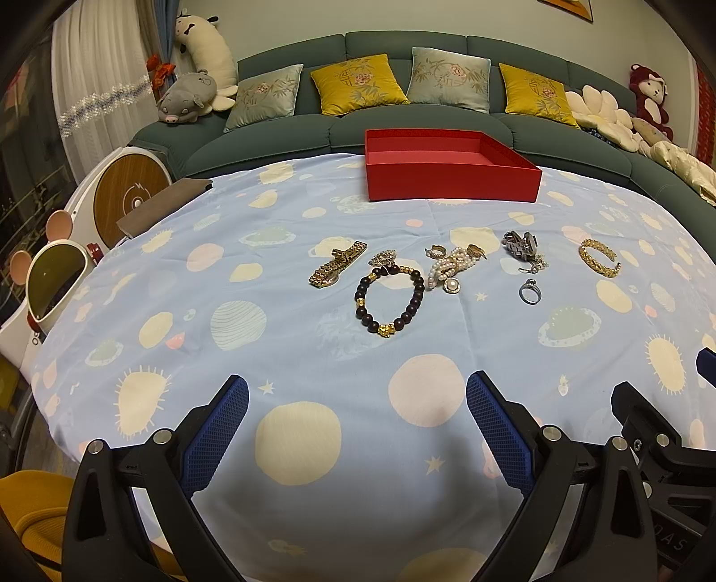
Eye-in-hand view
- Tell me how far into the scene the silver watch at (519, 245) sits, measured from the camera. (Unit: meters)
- Somewhere near 0.234 meters.
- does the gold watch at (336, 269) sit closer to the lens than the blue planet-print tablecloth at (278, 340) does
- no
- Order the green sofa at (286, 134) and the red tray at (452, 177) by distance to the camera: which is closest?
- That's the red tray.
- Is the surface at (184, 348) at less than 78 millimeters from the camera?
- no
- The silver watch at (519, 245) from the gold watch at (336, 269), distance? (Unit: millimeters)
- It comes to 178 millimeters.
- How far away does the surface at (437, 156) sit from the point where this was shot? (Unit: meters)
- Around 0.462 meters.
